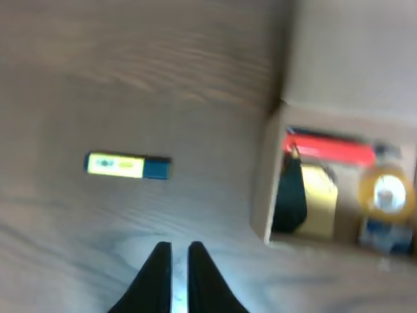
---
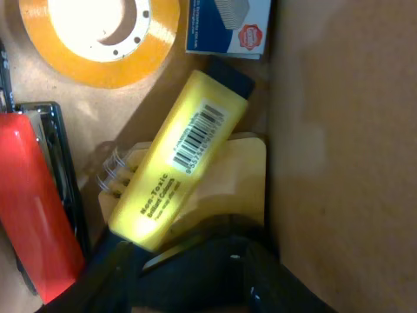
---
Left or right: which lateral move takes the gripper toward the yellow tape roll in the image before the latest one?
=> right
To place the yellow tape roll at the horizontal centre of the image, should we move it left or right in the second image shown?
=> right
